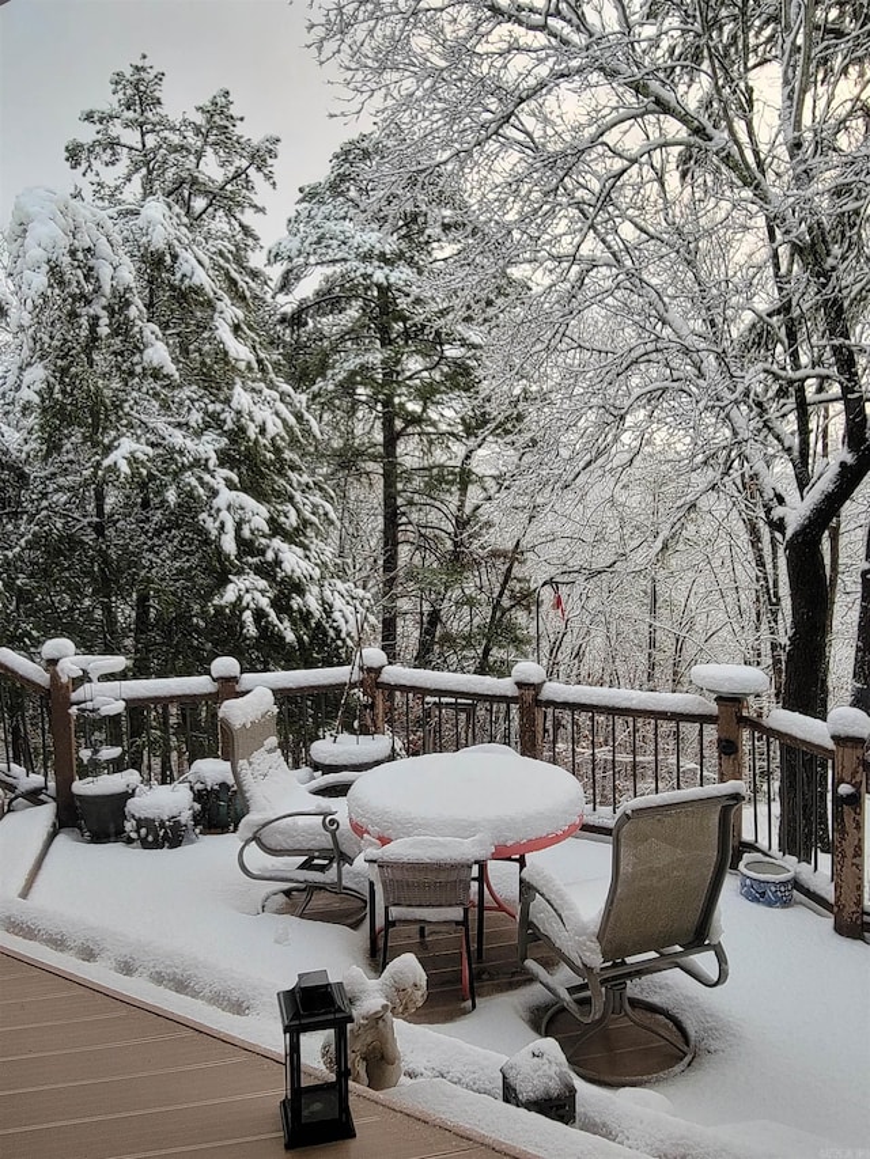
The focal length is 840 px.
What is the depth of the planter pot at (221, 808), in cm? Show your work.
Endpoints: (195, 811), (244, 812)
Actual size ~ 29.6 cm
Size in the image = sqrt((244 - 195)**2 + (812 - 811)**2) = 49 px
Distance from the camera = focal length * actual size / size in the image = 840 * 29.6 / 49 = 507.4 cm
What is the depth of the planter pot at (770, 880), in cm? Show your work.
Endpoints: (738, 880), (795, 880)
Actual size ~ 26.3 cm
Size in the image = 795 - 738 = 57 px
Distance from the camera = focal length * actual size / size in the image = 840 * 26.3 / 57 = 387.6 cm
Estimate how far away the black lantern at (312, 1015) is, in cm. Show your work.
Endpoints: (313, 971), (319, 1145)
Actual size ~ 32.5 cm
Size in the image = sqrt((319 - 313)**2 + (1145 - 971)**2) = 174 px
Distance from the camera = focal length * actual size / size in the image = 840 * 32.5 / 174 = 156.9 cm
